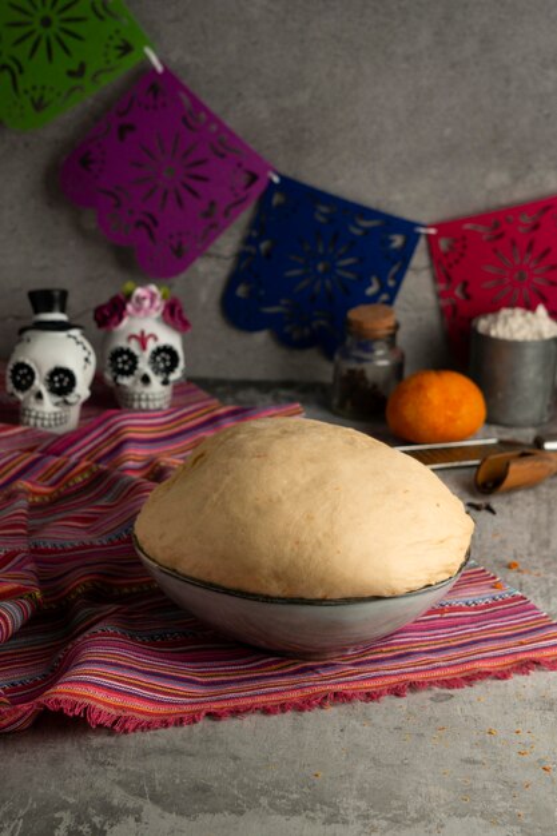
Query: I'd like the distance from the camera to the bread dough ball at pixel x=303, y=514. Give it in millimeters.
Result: About 1022 mm
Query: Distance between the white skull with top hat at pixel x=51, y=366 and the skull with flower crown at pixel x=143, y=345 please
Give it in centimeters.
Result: About 9.3 cm
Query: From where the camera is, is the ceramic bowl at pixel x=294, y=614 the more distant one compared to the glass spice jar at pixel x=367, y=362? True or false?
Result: False
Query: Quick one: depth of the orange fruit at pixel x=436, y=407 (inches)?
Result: About 55.0 in
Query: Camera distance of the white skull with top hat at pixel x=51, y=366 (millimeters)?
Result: About 1380 mm
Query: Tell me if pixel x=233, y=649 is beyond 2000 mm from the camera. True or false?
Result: False
